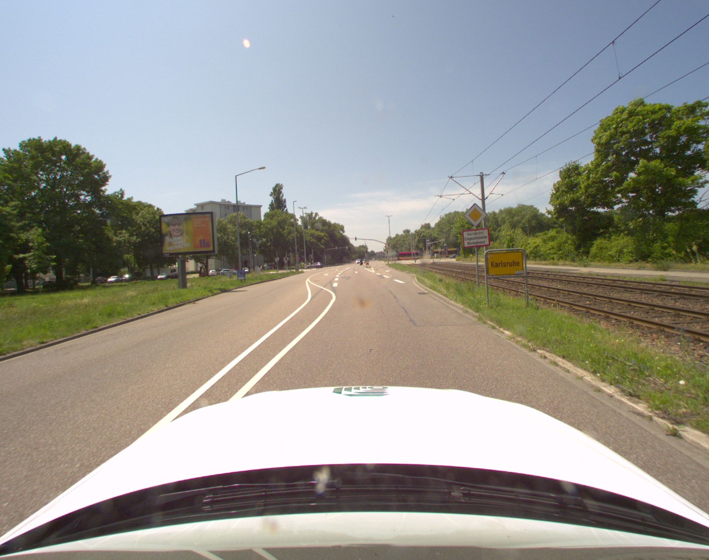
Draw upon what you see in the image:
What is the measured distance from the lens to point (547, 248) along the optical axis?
119ft

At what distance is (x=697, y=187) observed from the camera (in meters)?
19.7

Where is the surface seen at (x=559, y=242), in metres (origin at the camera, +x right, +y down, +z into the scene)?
(20.66, -3.76, 33.87)

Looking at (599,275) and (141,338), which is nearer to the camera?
(141,338)

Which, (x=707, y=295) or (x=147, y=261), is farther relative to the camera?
(x=147, y=261)

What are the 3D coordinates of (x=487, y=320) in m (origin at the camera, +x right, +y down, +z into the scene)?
(2.98, 0.89, 7.63)

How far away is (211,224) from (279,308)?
46.3ft

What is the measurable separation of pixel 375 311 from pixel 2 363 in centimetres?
792

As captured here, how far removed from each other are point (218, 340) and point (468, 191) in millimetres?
21731

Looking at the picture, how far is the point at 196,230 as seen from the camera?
22896mm

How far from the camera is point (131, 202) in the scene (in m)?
51.2

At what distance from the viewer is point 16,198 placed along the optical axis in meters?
41.5

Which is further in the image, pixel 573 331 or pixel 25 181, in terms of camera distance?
pixel 25 181

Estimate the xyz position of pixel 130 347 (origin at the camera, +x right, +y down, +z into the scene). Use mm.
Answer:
(-4453, 1301, 6848)

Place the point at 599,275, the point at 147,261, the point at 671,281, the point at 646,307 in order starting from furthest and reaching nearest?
the point at 147,261 > the point at 599,275 > the point at 671,281 > the point at 646,307

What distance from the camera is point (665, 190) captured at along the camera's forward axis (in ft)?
67.2

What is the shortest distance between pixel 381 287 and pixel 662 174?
1832 cm

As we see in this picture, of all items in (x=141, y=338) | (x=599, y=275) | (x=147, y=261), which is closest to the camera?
(x=141, y=338)

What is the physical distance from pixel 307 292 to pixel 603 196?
25133mm

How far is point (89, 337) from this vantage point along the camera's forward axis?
8497 millimetres

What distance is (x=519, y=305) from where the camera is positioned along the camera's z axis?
8417mm

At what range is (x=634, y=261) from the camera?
24.3m

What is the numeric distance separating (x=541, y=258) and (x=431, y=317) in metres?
35.2
